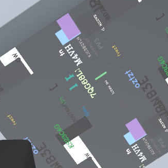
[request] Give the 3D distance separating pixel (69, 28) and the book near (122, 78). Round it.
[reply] It's about 2 in.
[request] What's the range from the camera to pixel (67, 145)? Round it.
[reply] Looks like 9 in.
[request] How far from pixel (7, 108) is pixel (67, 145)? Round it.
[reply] Estimated: 2 in.
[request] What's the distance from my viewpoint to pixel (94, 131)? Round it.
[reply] Roughly 9 in.
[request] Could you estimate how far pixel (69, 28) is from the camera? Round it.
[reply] 8 in or so.
